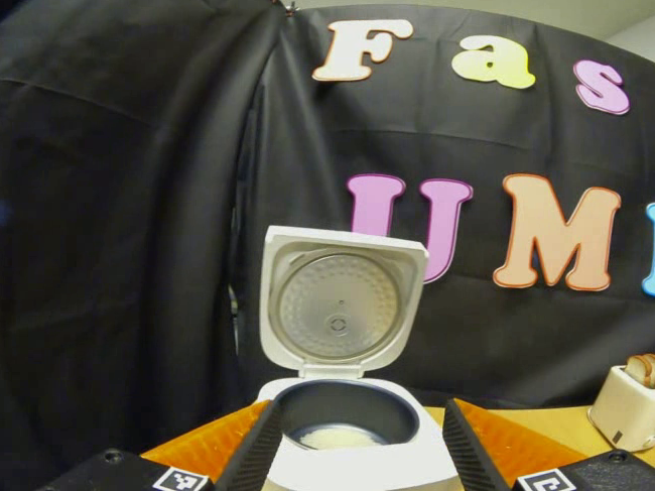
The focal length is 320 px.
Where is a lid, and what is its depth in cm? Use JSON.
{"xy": [342, 282], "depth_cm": 45.1}
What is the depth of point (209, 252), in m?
0.687
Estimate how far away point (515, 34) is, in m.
0.656
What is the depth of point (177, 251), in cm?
61.3
